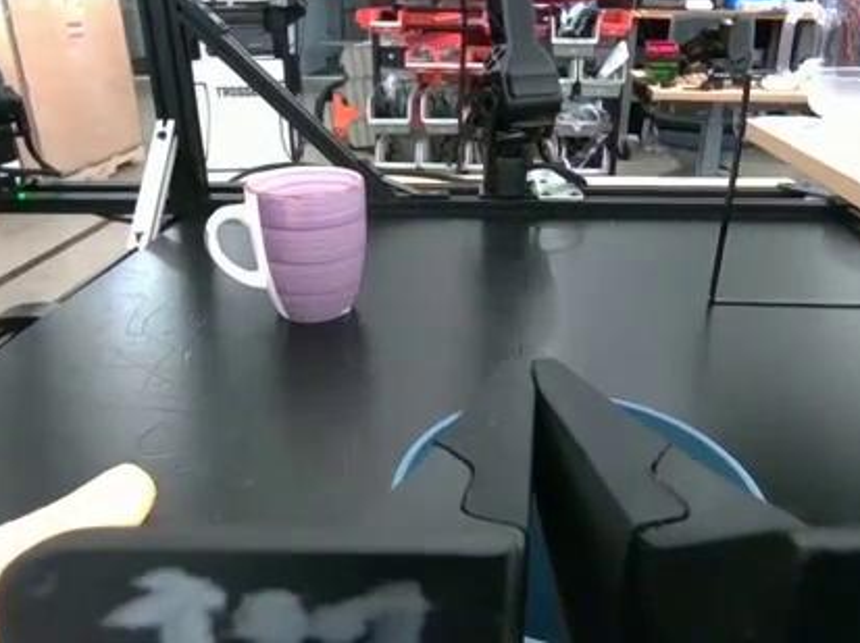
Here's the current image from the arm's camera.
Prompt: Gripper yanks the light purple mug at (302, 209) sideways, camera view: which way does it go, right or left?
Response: Right.

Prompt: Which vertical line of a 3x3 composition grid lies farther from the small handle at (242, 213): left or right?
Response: Right.

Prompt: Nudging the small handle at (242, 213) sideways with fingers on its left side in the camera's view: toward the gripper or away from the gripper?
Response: Toward the gripper.

